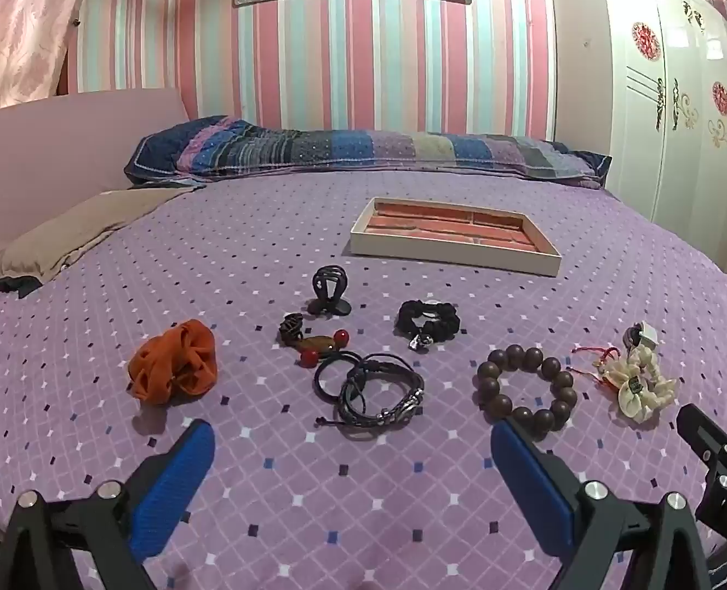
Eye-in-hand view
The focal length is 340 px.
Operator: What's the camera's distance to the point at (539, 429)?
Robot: It's about 220 mm away.
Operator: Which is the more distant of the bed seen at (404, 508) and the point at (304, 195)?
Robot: It's the point at (304, 195).
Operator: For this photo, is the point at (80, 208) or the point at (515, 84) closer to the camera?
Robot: The nearer one is the point at (80, 208).
